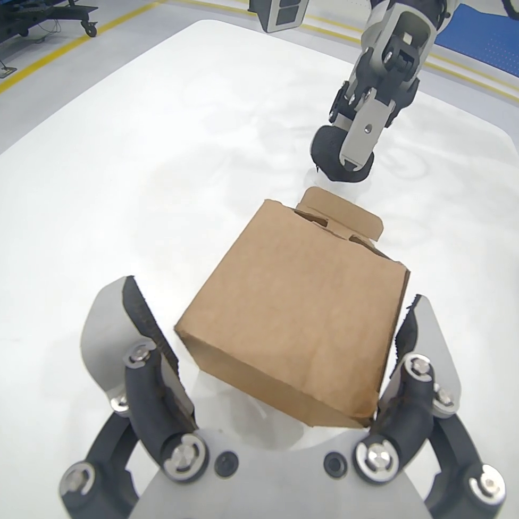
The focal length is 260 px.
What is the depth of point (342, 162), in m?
0.21
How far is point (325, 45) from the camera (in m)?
1.98
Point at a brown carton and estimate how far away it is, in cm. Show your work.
Position in the image: (293, 318)
Opposite edges: (222, 258), (390, 345)
Apparent span = sqrt((390 - 222)**2 + (345 - 258)**2) = 189 px
Physical span ~ 8.0 cm
Distance from the camera = focal length * physical span / apparent span = 260 * 8.0 / 189 = 11.0 cm
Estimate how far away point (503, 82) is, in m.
2.14
